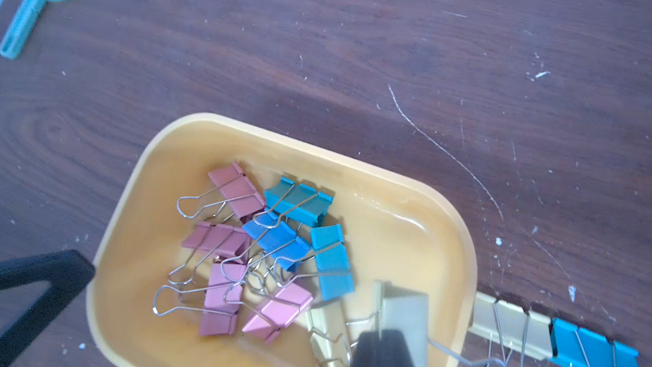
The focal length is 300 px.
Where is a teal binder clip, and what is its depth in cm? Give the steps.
Pixel: (293, 201)
Edges: (264, 191), (327, 211)
Size in pixels = sqrt((327 - 264)^2 + (211 - 191)^2) = 66 px
True size ≈ 5.6 cm
Distance = focal length * true size / size in pixels = 300 * 5.6 / 66 = 25.5 cm
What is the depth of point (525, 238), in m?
0.227
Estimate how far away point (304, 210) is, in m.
0.240
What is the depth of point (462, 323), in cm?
16.3
